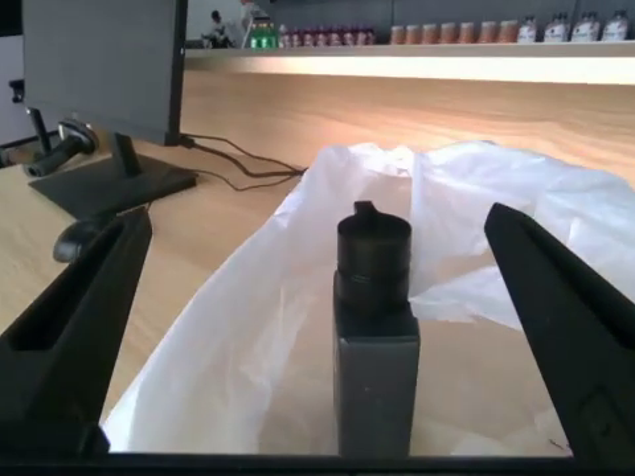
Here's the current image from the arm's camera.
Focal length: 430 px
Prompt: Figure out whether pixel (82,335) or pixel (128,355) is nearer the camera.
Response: pixel (82,335)

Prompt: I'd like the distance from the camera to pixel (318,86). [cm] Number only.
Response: 59.1

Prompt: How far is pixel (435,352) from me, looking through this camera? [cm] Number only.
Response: 30.1

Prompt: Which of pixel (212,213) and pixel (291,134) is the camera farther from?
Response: pixel (291,134)

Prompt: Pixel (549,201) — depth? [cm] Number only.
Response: 20.1

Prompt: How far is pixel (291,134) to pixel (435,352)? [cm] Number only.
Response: 44.7

